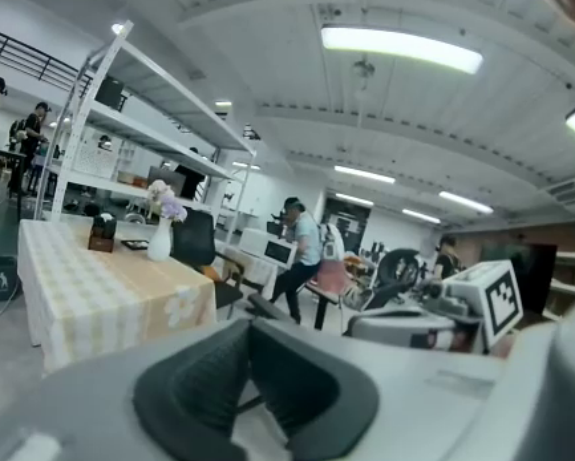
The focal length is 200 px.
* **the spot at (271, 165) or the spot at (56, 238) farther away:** the spot at (271, 165)
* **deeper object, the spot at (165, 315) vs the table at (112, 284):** the spot at (165, 315)
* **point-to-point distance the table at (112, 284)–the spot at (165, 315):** 20.5 centimetres
